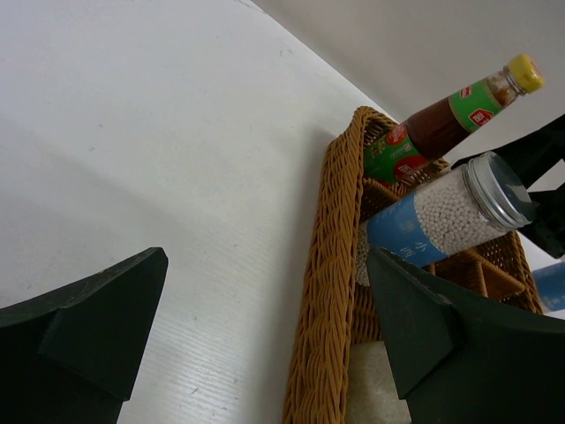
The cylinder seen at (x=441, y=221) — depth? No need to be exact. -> 25 cm
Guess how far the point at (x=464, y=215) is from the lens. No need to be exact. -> 24 cm
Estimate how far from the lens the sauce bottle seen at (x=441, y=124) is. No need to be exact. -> 32 cm
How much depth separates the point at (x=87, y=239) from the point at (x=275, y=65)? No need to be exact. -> 22 cm
